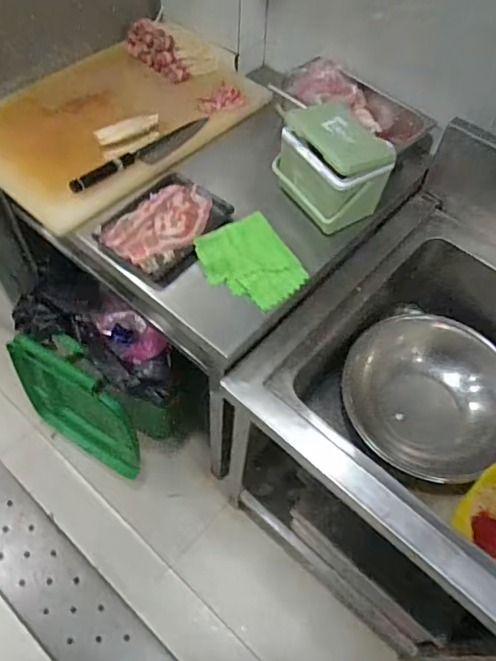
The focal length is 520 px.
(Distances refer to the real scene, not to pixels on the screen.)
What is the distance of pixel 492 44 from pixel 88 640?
1.551 m

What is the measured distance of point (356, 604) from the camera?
122.3 centimetres

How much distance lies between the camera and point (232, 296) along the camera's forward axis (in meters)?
0.882

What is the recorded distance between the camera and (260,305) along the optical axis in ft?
2.840

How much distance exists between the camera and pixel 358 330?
108.1cm

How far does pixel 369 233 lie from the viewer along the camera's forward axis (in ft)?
3.643

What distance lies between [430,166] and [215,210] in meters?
0.465

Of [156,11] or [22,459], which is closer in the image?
[156,11]

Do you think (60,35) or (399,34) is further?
(60,35)

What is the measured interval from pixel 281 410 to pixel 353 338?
0.318m

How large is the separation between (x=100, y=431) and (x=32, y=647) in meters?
0.534

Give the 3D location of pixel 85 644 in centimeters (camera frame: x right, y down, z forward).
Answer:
(-39.7, 77.0, 126.7)

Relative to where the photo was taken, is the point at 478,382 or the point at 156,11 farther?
the point at 156,11

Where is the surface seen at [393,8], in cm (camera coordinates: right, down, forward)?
(29.2, -64.7, 103.9)

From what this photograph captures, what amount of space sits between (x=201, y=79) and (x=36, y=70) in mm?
365

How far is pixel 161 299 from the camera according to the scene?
2.889 ft

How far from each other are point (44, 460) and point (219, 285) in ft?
3.013

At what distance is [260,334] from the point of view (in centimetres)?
87.2

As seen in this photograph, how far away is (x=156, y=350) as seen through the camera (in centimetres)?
113.5

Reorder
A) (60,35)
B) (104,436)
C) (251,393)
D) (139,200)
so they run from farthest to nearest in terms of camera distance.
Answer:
(104,436) > (60,35) > (139,200) > (251,393)

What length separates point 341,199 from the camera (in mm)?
908

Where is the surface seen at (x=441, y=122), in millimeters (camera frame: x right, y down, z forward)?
(385, -415, 1030)

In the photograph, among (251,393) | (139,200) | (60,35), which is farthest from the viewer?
(60,35)
